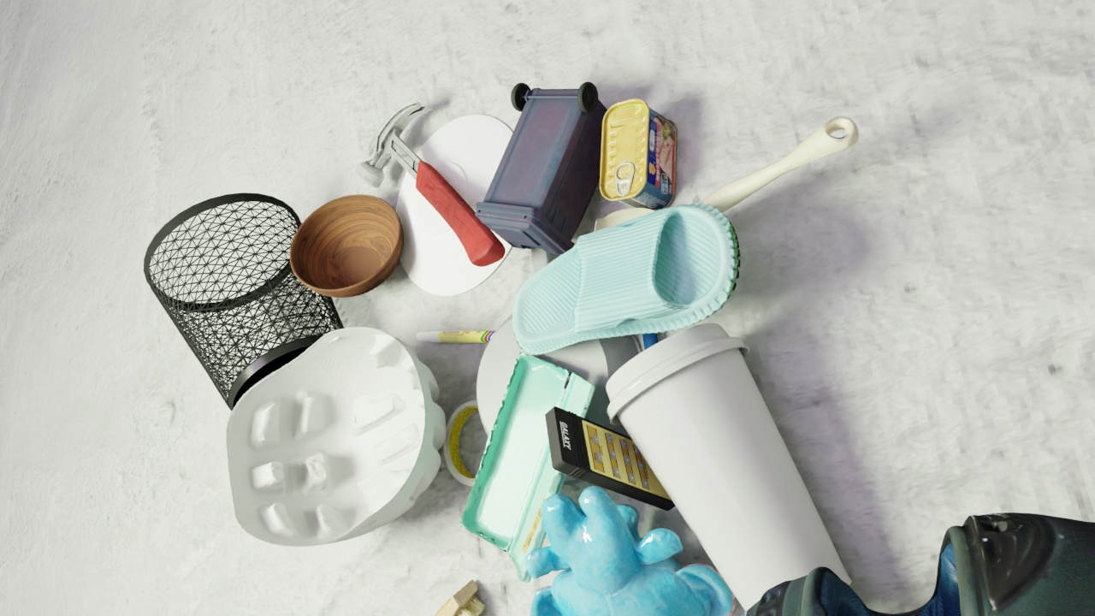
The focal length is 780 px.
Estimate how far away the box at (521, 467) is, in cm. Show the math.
Edge pixels: (562, 367), (494, 544)
Actual size across the line of sight ≈ 18.0 cm
Size in pixels = sqrt((562 - 494)^2 + (544 - 367)^2) = 190 px
Depth = focal length * actual size / size in pixels = 780 * 18.0 / 190 = 73.9 cm
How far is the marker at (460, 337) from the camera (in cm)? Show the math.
Edge pixels: (416, 338), (491, 336)
Actual size across the line of sight ≈ 8.9 cm
Size in pixels = sqrt((491 - 416)^2 + (338 - 336)^2) = 75 px
Depth = focal length * actual size / size in pixels = 780 * 8.9 / 75 = 92.6 cm
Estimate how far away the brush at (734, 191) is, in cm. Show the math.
Edge pixels: (596, 229), (852, 121)
Actual size across the line of sight ≈ 24.2 cm
Size in pixels = sqrt((852 - 596)^2 + (229 - 121)^2) = 278 px
Depth = focal length * actual size / size in pixels = 780 * 24.2 / 278 = 67.9 cm
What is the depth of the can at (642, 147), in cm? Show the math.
Edge pixels: (637, 98), (637, 207)
Actual size across the line of sight ≈ 10.7 cm
Size in pixels = 207 - 98 = 109 px
Depth = focal length * actual size / size in pixels = 780 * 10.7 / 109 = 76.6 cm
